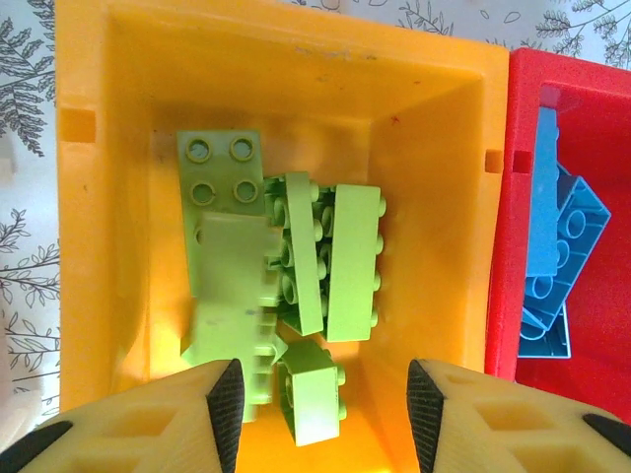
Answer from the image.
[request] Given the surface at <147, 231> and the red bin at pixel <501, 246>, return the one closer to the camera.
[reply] The red bin at pixel <501, 246>.
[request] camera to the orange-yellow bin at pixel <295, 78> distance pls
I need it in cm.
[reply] Approx. 11.8 centimetres.
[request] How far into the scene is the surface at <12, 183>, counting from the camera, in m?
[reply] Approx. 0.144 metres.
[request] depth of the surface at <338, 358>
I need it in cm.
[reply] Approx. 18.8 centimetres.
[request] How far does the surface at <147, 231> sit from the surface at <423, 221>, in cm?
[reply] Approx. 10.6 centimetres.
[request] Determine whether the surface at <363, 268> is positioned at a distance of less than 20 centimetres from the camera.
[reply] Yes.
